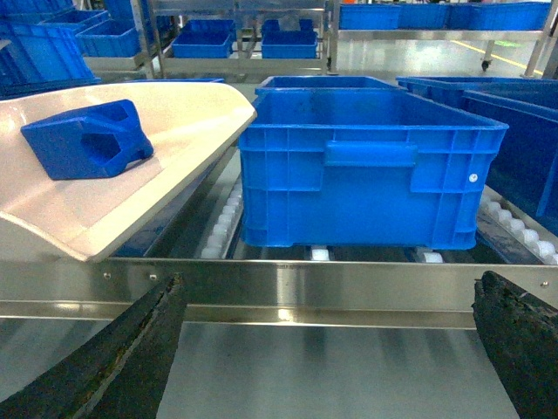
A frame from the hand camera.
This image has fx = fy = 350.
Q1. Please verify whether the lens is less than 20 in from the surface at (x=85, y=174).
A1. yes

Q2. What distance is the surface at (x=250, y=197) from the camera at in inches?
A2. 18 in

Q3. The surface at (x=309, y=162) is how far from the camera in inches?
A3. 16 in

Q4. Give the depth of the surface at (x=147, y=213) relative to the camera. Measure in inches.
A4. 9 in

Q5. Measure how far the surface at (x=309, y=162) and the surface at (x=418, y=236) are from each other. Measure in inches.
A5. 7 in

